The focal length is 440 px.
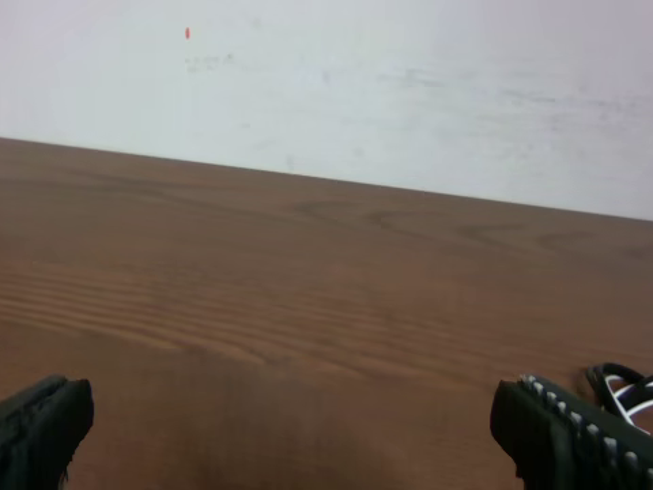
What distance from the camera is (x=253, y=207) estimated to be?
518 millimetres

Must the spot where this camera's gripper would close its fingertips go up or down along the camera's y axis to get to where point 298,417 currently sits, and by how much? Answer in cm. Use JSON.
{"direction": "down", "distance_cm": 7.7}

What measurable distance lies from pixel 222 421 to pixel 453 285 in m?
0.259

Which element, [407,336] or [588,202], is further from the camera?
[588,202]

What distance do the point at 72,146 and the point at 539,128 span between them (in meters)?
0.631

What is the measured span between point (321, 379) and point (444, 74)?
40.5cm

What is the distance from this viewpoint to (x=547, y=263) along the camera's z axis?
49.3 cm

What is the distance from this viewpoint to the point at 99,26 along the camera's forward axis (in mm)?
528

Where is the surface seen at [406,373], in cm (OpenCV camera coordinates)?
(5.7, 9.4, 32.7)

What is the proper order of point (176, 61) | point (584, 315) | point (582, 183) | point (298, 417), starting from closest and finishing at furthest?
point (298, 417)
point (584, 315)
point (176, 61)
point (582, 183)

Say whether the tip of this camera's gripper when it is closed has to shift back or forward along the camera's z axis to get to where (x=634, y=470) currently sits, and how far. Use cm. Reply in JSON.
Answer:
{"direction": "back", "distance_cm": 3.0}

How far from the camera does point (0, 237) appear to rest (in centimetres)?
40.2

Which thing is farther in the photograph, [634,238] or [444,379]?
[634,238]

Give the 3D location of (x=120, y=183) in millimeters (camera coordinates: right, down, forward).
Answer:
(-256, -77, 531)

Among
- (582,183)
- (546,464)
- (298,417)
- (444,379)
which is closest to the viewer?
(546,464)

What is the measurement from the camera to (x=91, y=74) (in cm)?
55.7

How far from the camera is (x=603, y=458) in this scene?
0.069 m

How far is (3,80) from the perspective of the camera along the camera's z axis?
0.565m

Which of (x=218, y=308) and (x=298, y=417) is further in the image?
(x=218, y=308)

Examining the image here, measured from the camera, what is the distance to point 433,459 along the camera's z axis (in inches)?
10.67

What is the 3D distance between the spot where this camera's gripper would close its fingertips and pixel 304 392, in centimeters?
21.5

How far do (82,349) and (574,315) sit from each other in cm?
41.8

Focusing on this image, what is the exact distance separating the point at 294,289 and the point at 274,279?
0.022 metres

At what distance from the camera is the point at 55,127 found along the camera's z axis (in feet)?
1.949

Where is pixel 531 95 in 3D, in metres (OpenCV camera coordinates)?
(0.247, -0.181, 0.551)

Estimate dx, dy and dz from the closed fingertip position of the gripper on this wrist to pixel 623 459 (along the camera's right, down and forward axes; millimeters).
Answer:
(51, -3, -28)

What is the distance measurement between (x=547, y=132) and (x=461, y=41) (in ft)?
0.527
